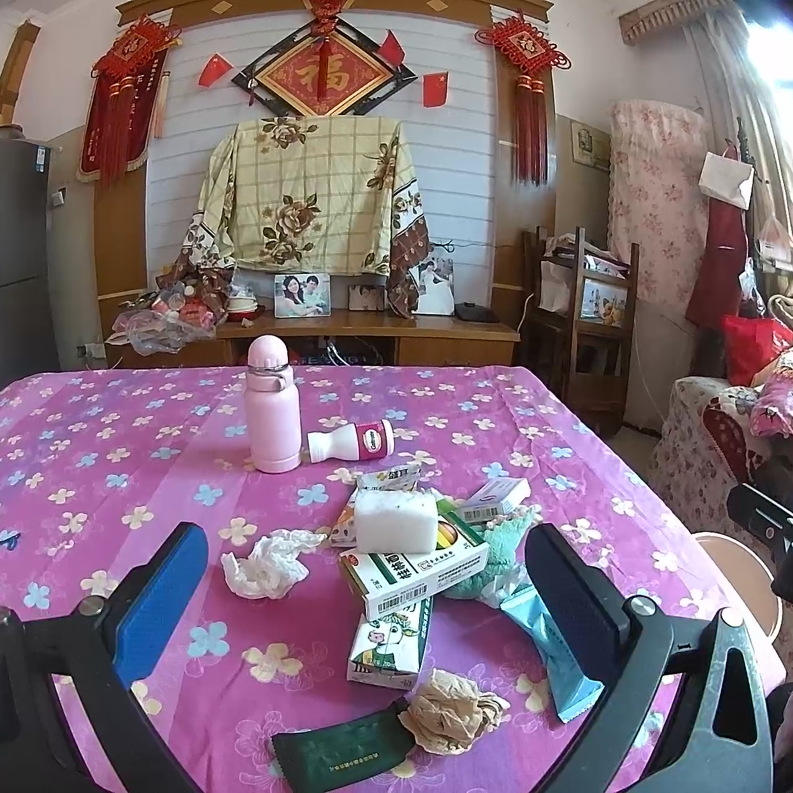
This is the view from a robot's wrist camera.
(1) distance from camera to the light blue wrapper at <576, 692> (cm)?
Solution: 18.2 cm
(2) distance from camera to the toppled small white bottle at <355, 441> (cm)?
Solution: 48.0 cm
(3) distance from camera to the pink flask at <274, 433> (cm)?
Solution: 44.7 cm
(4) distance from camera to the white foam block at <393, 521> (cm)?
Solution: 25.1 cm
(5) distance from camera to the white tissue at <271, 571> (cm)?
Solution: 28.7 cm
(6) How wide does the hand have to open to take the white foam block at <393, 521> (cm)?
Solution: 5.8 cm
